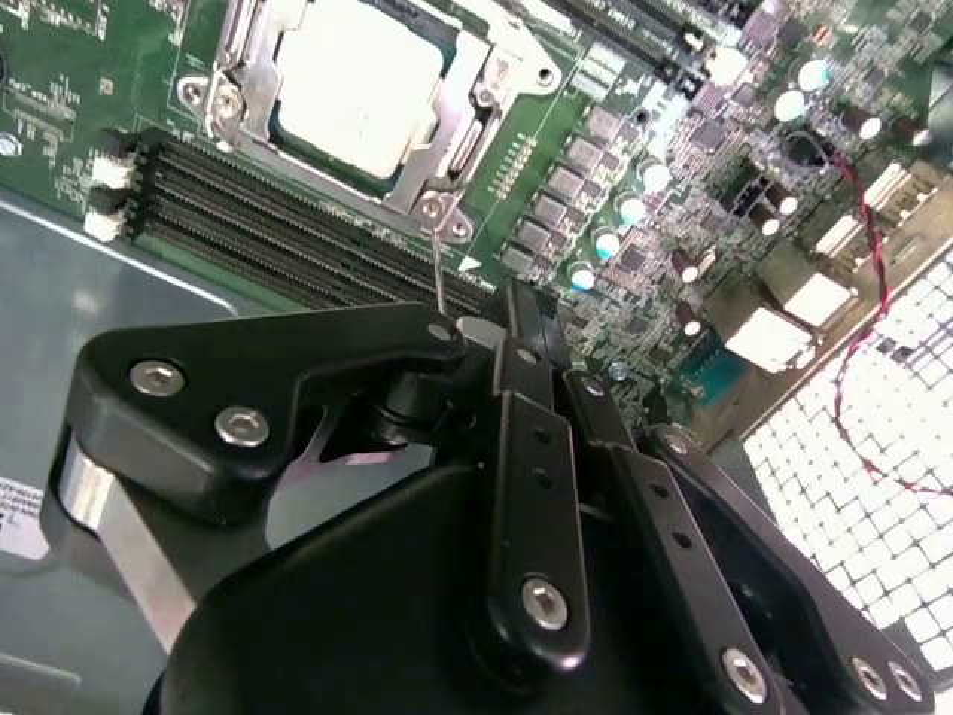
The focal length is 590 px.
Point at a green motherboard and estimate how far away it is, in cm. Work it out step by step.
Pixel: (641, 182)
Endpoints: (57, 209), (912, 209)
Size in pixels = 912 - 57 = 855 px
True size ≈ 28.2 cm
Distance = focal length × true size / size in pixels = 590 × 28.2 / 855 = 19.5 cm
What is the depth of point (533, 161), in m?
0.189
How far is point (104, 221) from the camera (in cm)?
19.1
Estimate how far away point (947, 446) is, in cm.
13.9
